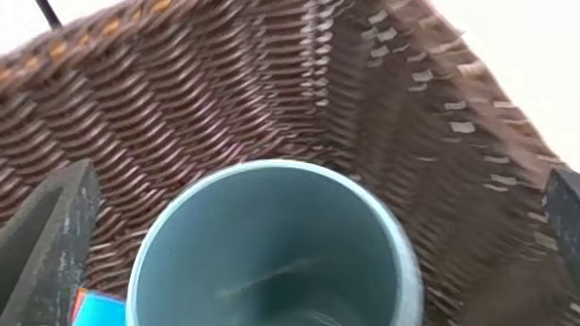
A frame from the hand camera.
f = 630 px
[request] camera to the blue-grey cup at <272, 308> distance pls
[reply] Approximately 24.8 cm.
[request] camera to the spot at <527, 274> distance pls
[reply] Approximately 19.7 cm.
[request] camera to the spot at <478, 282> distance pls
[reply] Approximately 22.4 cm.
